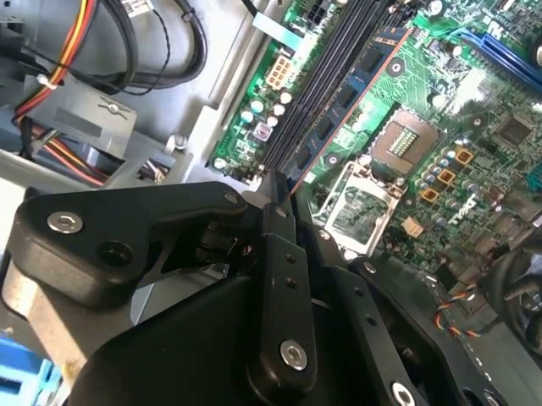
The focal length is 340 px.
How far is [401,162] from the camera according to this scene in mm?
253

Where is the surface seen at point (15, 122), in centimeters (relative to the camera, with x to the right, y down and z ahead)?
(-14.6, -4.6, 19.0)

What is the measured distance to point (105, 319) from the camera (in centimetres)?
6.5

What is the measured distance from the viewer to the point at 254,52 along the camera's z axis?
0.742ft

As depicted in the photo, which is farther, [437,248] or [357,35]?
[437,248]

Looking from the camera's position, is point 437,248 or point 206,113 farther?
point 437,248

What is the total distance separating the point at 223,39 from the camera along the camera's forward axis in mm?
226

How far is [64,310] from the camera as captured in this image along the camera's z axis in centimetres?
6.3

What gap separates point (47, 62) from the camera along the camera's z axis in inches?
6.96

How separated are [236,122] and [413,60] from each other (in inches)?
4.96

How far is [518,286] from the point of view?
0.222 meters

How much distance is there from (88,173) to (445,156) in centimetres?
26.1

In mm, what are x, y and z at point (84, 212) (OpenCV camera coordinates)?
(-41, 2, 73)

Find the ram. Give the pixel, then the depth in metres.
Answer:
(351, 94), 0.141 metres

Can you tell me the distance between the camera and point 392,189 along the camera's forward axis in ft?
0.857

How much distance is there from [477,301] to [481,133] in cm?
13.3

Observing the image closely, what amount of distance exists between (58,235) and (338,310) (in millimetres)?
66

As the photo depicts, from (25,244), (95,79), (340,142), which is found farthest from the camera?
(340,142)
